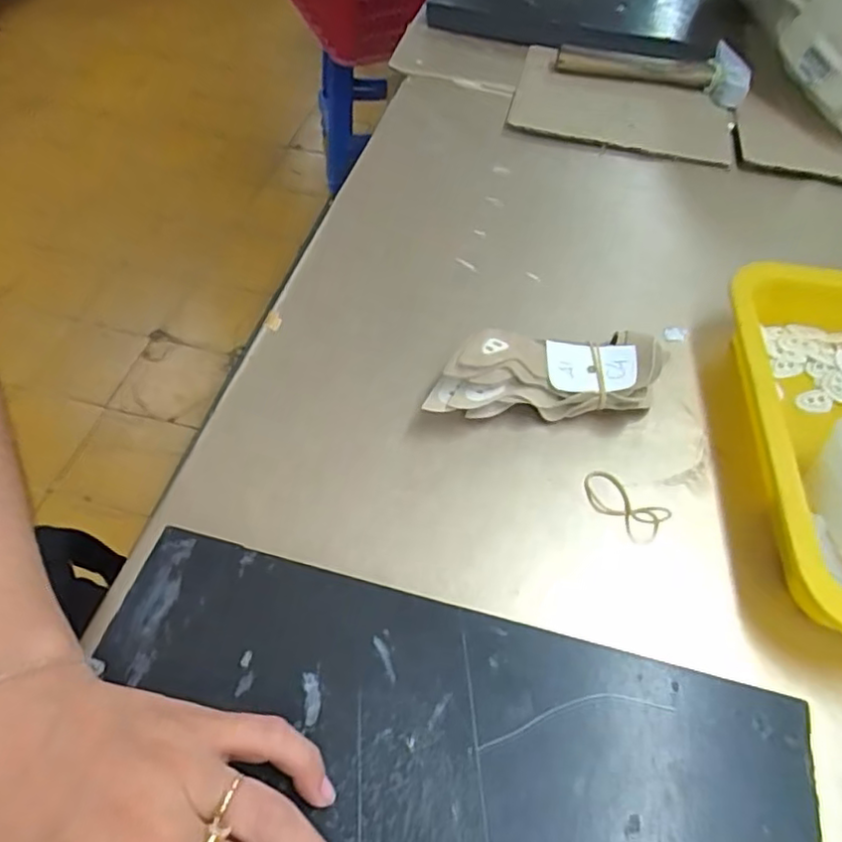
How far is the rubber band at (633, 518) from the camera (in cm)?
36.0
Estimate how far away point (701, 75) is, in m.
0.651
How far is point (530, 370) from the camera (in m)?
0.373
